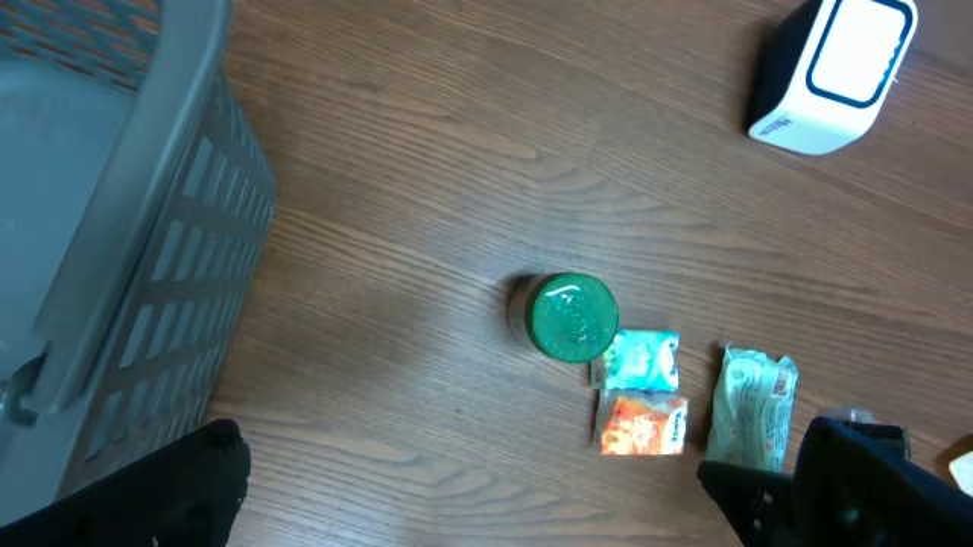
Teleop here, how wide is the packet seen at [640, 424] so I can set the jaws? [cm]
5.0

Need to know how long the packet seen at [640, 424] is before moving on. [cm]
7.4

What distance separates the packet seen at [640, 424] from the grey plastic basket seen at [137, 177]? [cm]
38.6

